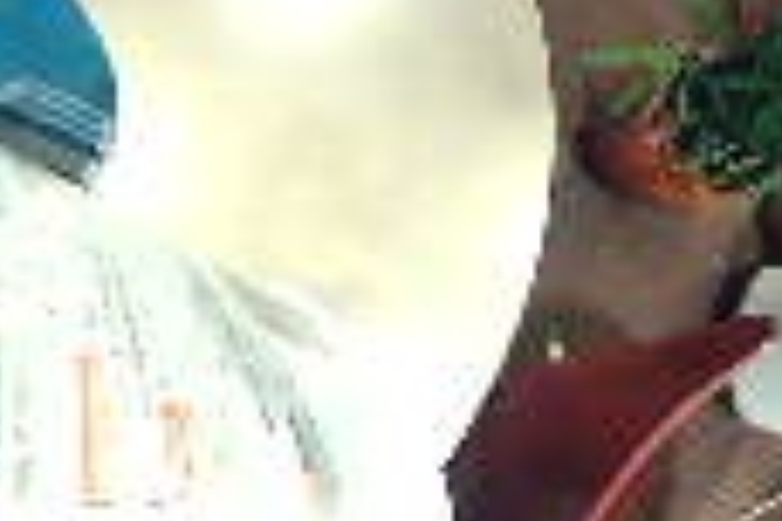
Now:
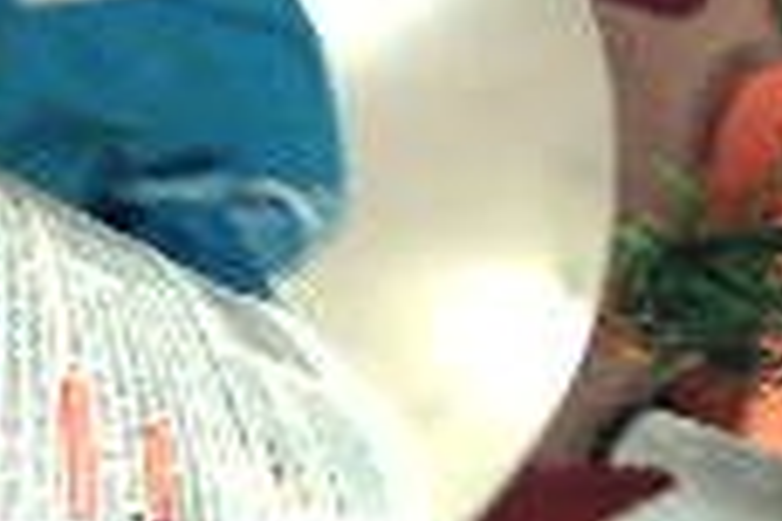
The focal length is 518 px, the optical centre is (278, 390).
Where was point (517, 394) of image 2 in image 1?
[473, 251]
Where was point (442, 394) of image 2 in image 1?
[349, 278]
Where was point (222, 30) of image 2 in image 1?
out of view
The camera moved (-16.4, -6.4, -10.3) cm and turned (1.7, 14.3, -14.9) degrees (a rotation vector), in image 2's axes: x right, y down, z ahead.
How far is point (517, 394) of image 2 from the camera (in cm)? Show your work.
Same point in image 1: (473, 251)
Lens distortion: too large to triangulate
Depth: about 47.4 cm
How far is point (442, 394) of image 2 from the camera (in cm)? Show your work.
Same point in image 1: (349, 278)
Lens distortion: small
Without the rotation = (349, 278) rotated by (-1.7, -14.3, 14.9) degrees = (245, 300)
Parallax in x = 245 - 442 = -197 px
Pixels from centre = 245 - 278 = -33 px
Depth = (focal length * move right - pixels from centre * move ahead) / parallax = (518 * (-16.4) - (-33) * (-10.3)) / (-197) = (-8495.2 - 339.9) / (-197) = -8835.1 / (-197) = 44.8 cm
